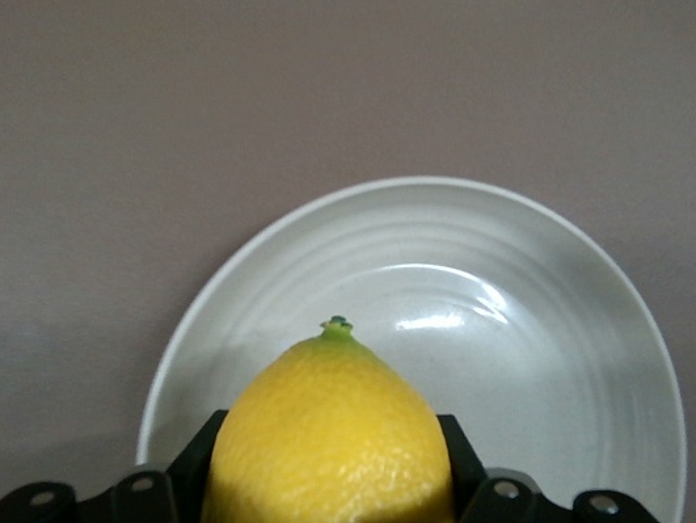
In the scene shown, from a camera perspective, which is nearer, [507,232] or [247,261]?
[247,261]

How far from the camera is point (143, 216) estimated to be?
19.0cm

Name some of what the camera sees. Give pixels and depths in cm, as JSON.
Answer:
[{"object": "yellow lemon", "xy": [323, 460], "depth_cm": 10.6}]

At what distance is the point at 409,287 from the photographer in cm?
19.5

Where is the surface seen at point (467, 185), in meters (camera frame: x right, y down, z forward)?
(0.043, -0.027, 0.182)

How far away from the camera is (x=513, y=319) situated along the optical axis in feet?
0.656

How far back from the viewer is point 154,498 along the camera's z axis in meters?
0.108

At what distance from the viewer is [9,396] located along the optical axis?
0.585 ft

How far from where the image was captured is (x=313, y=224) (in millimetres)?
176

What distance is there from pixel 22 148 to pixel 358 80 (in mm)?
128

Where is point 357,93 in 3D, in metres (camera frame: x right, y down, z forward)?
(0.004, -0.069, 0.207)

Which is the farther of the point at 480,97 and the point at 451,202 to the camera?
the point at 480,97

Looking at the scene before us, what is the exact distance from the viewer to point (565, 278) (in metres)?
0.194

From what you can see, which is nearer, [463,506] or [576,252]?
[463,506]

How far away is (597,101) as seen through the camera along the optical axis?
0.740 feet

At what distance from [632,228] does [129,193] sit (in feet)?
0.695

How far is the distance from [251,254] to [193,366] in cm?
4.1

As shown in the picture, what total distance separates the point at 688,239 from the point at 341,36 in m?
0.181
